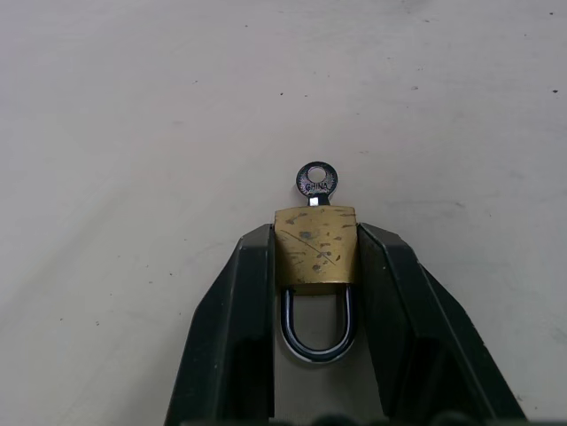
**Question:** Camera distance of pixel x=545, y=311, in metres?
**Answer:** 0.082 metres

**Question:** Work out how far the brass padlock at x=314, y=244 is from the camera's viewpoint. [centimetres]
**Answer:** 8.9 centimetres

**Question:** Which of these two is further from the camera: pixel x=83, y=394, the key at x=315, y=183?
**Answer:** the key at x=315, y=183

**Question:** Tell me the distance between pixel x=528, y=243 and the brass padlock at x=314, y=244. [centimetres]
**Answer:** 5.6 centimetres

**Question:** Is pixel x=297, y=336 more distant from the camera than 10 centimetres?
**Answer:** no

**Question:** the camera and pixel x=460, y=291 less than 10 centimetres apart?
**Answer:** yes

